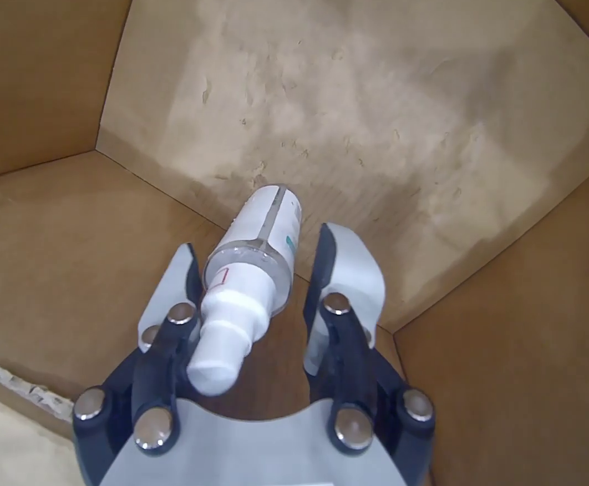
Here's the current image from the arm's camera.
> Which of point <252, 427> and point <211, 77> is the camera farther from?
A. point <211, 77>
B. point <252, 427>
A.
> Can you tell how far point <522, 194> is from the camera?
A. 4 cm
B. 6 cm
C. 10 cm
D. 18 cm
D.
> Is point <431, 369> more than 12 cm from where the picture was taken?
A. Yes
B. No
A.
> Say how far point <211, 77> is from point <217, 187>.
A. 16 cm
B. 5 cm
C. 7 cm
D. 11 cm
C.
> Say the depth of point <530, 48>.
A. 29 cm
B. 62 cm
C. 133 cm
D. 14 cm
D.
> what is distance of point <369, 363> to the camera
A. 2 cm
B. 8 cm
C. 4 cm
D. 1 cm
B.
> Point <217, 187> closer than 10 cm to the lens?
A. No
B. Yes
A.
